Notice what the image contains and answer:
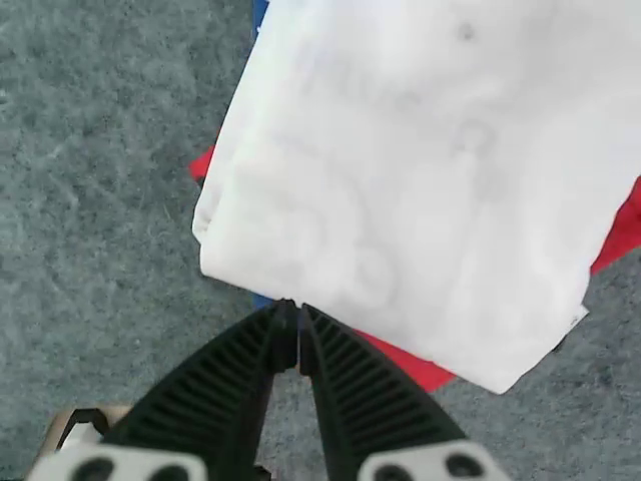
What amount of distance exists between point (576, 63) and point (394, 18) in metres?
0.062

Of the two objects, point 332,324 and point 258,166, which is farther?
point 258,166

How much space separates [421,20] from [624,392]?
0.261m

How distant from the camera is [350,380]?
0.327 ft

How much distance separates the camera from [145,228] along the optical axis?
22.9 cm

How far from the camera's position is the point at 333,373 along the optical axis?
0.335ft

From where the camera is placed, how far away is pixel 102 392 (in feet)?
0.850

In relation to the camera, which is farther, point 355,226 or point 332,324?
point 355,226

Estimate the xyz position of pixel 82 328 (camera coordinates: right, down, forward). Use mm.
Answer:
(-134, 47, 245)

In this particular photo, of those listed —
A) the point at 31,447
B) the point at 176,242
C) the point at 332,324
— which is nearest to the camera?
the point at 332,324

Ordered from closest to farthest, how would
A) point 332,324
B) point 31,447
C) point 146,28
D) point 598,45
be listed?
point 332,324 → point 598,45 → point 146,28 → point 31,447

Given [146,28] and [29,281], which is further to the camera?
[29,281]

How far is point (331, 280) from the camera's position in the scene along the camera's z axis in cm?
17.1

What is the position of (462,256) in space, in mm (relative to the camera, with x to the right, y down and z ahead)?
(49, 6, 168)

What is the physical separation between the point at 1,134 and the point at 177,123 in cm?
8.2

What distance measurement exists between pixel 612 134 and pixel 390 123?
75 mm

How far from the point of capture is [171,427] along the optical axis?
0.274 feet

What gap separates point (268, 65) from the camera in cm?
16.8

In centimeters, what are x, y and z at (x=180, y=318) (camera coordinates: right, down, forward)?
(-8.2, 4.2, 24.7)

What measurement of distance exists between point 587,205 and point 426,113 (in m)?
0.065

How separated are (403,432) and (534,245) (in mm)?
105

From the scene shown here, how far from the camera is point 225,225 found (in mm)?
173

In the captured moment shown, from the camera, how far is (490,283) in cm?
16.8
